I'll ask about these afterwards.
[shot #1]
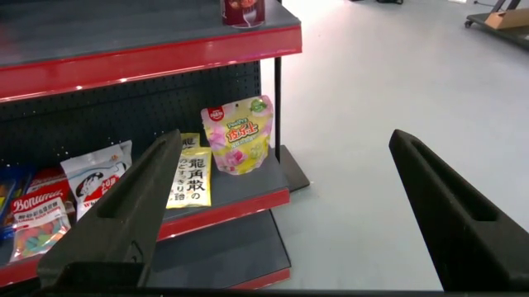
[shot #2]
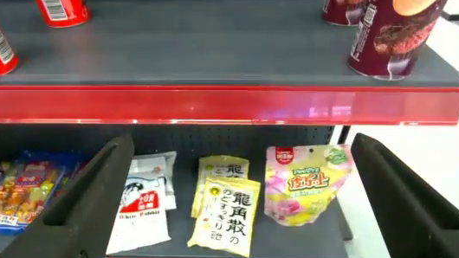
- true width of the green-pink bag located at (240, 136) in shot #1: 16.5 centimetres
